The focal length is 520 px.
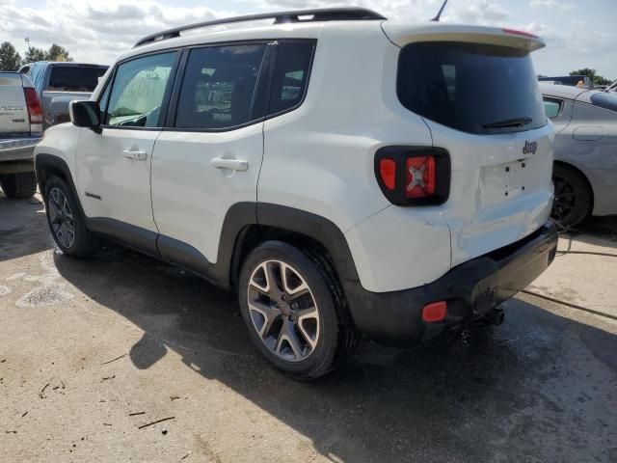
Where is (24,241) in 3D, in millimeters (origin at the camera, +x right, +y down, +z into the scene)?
(-2926, 104, 5402)

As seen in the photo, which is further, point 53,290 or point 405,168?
point 53,290

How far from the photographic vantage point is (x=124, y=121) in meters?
3.82

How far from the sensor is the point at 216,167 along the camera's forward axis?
9.52 ft

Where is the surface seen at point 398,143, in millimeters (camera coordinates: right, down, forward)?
(383, -375, 2227)

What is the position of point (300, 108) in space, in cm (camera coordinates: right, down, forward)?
(-4, -60, 258)

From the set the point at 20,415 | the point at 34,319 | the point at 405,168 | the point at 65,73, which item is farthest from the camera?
the point at 65,73

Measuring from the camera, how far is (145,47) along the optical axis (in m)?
3.75

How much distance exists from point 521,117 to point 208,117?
1747 millimetres

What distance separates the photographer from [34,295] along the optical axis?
4039mm

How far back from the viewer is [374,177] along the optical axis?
2.25 m

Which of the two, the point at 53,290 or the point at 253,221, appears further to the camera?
the point at 53,290

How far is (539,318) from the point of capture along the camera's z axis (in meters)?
3.67

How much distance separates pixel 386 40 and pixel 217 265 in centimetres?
158

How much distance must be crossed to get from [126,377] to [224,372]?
54 cm

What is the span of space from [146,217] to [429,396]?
2.18m

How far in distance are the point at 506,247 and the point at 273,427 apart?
147 centimetres

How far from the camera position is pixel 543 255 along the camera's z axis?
2.90 meters

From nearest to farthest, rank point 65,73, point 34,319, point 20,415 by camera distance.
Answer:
point 20,415
point 34,319
point 65,73

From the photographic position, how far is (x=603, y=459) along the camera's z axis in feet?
7.61

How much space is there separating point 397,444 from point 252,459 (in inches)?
26.2

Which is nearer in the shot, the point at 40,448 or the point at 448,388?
the point at 40,448

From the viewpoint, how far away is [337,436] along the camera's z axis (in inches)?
97.2
